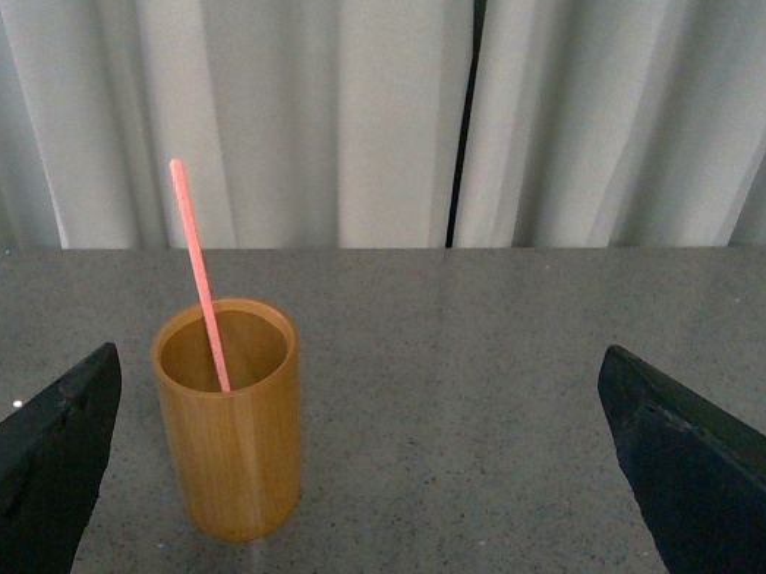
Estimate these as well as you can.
how long the holder is in metres?
=> 0.14
how far apart the chopstick at (198, 276) and the holder at (232, 435)
(in metres)
=> 0.09
Give me the width of the holder, please. (in metres)
=> 0.07
